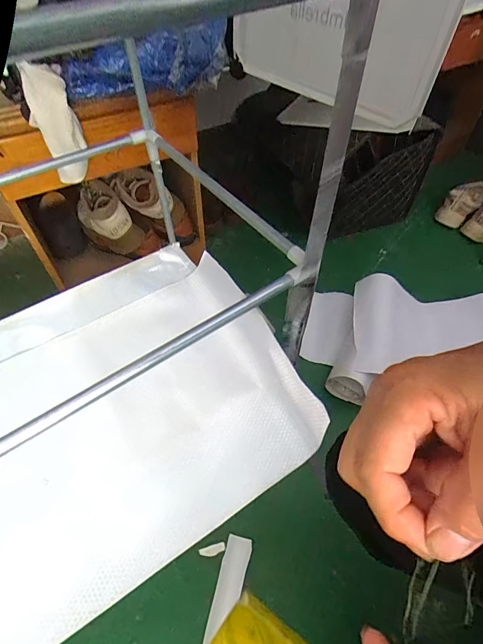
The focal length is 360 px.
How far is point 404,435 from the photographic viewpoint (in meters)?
0.169

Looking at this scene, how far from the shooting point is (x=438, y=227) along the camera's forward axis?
121.2 centimetres

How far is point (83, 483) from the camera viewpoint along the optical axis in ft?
1.359

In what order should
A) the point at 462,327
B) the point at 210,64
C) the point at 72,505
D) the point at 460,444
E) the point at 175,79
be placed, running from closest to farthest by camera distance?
the point at 460,444
the point at 72,505
the point at 175,79
the point at 210,64
the point at 462,327

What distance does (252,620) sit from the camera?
0.515 feet

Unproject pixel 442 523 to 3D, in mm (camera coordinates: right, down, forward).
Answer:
(87, 88, 155)

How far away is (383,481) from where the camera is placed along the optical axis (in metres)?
0.165

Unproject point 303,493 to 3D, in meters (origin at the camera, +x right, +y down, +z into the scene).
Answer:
(0.111, 0.309, 0.643)

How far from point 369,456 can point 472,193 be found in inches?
52.28

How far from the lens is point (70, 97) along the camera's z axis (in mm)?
552

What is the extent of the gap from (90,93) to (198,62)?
0.174 meters

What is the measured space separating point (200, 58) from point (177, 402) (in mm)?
530

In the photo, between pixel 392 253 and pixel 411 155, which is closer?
pixel 411 155

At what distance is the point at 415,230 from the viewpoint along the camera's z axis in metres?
1.227

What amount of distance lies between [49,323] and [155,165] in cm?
24.0

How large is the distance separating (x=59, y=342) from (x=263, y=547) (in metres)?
0.491

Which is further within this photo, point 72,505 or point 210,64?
point 210,64

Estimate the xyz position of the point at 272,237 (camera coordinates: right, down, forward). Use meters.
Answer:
(0.026, -0.071, 0.301)

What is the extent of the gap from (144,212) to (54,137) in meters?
0.332

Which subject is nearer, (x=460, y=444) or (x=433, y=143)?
(x=460, y=444)

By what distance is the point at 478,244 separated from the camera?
1.192 metres

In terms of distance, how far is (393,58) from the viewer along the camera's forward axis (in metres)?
0.330

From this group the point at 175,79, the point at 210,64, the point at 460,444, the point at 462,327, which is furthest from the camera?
the point at 462,327
